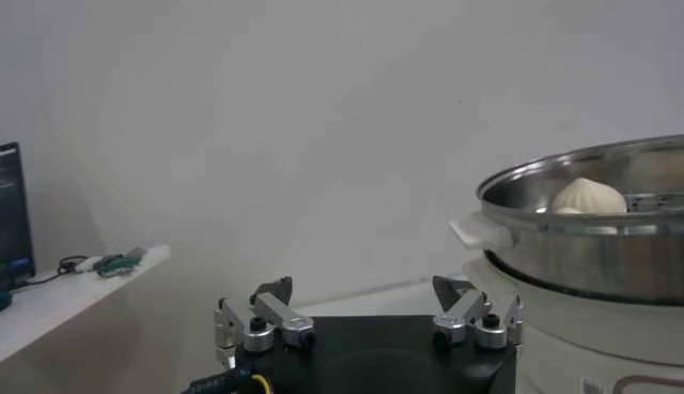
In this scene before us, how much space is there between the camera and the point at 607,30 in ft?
1.927

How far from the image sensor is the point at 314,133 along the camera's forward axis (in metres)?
0.676

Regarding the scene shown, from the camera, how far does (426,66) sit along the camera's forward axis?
0.630 m

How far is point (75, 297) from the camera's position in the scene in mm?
463

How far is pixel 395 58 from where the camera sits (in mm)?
633

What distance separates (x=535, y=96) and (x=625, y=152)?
201 mm

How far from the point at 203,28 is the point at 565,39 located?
2.139ft

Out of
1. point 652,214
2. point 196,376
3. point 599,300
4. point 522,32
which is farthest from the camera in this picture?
point 196,376

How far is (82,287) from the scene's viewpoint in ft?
1.638

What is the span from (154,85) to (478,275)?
682 mm

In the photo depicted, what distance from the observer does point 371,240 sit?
0.710m

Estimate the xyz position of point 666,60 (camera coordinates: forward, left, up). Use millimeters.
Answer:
(587, -541, 235)

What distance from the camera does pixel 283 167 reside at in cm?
69.6

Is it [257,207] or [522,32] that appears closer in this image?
[522,32]

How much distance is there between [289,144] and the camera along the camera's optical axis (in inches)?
27.00

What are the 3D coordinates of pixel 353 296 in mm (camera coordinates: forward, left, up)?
(729, -16, -198)

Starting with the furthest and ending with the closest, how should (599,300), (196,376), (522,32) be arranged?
(196,376), (522,32), (599,300)

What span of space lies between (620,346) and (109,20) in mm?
918

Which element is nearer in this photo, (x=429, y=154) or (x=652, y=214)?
(x=652, y=214)

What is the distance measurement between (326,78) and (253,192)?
26.5 cm

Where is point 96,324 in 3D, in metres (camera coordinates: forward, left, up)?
(0.816, 0.584, -0.292)

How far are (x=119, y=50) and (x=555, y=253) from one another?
811mm

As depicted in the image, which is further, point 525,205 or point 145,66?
point 145,66
